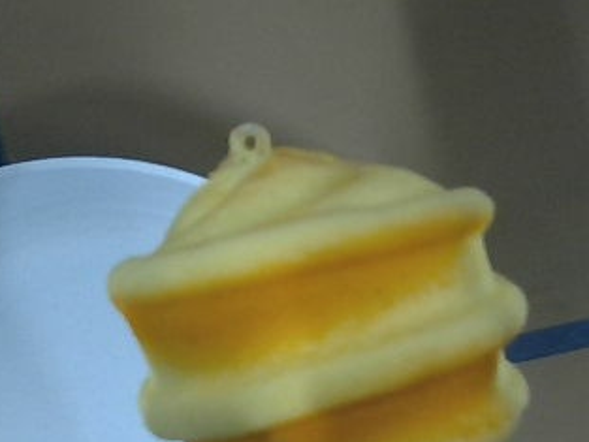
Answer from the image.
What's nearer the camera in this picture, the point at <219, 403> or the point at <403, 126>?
point at <219, 403>

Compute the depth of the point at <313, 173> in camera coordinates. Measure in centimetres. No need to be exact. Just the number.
13

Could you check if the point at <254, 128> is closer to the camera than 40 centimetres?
yes

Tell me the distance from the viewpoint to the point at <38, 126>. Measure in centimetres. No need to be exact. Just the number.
28

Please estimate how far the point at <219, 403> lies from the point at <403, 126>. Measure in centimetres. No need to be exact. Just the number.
17

